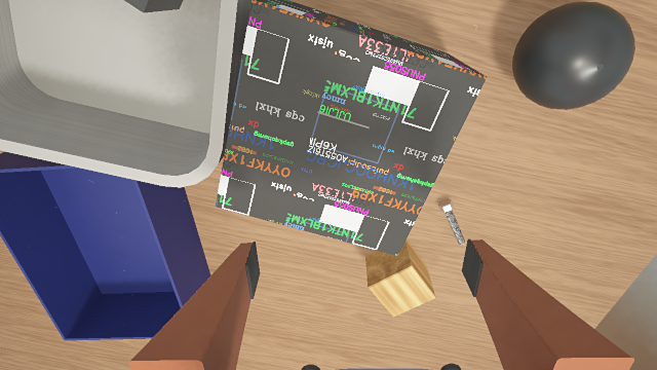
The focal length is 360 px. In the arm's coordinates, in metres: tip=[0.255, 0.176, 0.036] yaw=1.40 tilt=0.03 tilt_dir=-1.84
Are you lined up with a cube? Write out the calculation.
Cube: at (398, 280)
Spot straight below the gripper: (357, 200)
Error right in the picture ≈ 0.034 m
Error up in the picture ≈ -0.089 m
Picture right, in the arm's axes = (cos(yaw), sin(yaw)) = (cos(1.40), sin(1.40)) = (0.170, 0.985)
Picture up, in the arm's axes = (-sin(yaw), cos(yaw)) = (-0.985, 0.170)
Move = error right * picture right + error up * picture up = 0.034 * (0.170, 0.985) + (-0.089) * (-0.985, 0.170) = (0.093, 0.018) m
Goal = tip + move = (0.255, 0.176) + (0.093, 0.018) = (0.348, 0.194) m
Distance to move = sqrt(0.093^2 + 0.018^2) = 0.095 m
Lined up (within 0.02 m)? 0.095 >= 0.02, so no
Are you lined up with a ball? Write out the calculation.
Ball: at (573, 56)
Spot straight below the gripper: (357, 200)
Error right in the picture ≈ 0.106 m
Error up in the picture ≈ 0.072 m
Picture right, in the arm's axes = (cos(yaw), sin(yaw)) = (cos(1.40), sin(1.40)) = (0.170, 0.985)
Picture up, in the arm's axes = (-sin(yaw), cos(yaw)) = (-0.985, 0.170)
Move = error right * picture right + error up * picture up = 0.106 * (0.170, 0.985) + 0.072 * (-0.985, 0.170) = (-0.053, 0.117) m
Goal = tip + move = (0.255, 0.176) + (-0.053, 0.117) = (0.202, 0.293) m
Distance to move = sqrt((-0.053)^2 + 0.117^2) = 0.128 m
Lined up (within 0.02 m)? 0.128 >= 0.02, so no
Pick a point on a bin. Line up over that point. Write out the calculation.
Bin: at (100, 247)
Spot straight below the gripper: (357, 200)
Error right in the picture ≈ -0.218 m
Error up in the picture ≈ -0.088 m
Picture right, in the arm's axes = (cos(yaw), sin(yaw)) = (cos(1.40), sin(1.40)) = (0.170, 0.985)
Picture up, in the arm's axes = (-sin(yaw), cos(yaw)) = (-0.985, 0.170)
Move = error right * picture right + error up * picture up = -0.218 * (0.170, 0.985) + (-0.088) * (-0.985, 0.170) = (0.050, -0.230) m
Goal = tip + move = (0.255, 0.176) + (0.050, -0.230) = (0.305, -0.054) m
Distance to move = sqrt(0.050^2 + (-0.230)^2) = 0.235 m
Lined up before the move (within 0.02 m)? 0.235 >= 0.02, so no
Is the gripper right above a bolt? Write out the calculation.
Bolt: at (453, 222)
Spot straight below the gripper: (357, 200)
Error right in the picture ≈ 0.077 m
Error up in the picture ≈ -0.058 m
Picture right, in the arm's axes = (cos(yaw), sin(yaw)) = (cos(1.40), sin(1.40)) = (0.170, 0.985)
Picture up, in the arm's axes = (-sin(yaw), cos(yaw)) = (-0.985, 0.170)
Move = error right * picture right + error up * picture up = 0.077 * (0.170, 0.985) + (-0.058) * (-0.985, 0.170) = (0.070, 0.066) m
Goal = tip + move = (0.255, 0.176) + (0.070, 0.066) = (0.325, 0.242) m
Distance to move = sqrt(0.070^2 + 0.066^2) = 0.096 m
Lined up (within 0.02 m)? 0.096 >= 0.02, so no
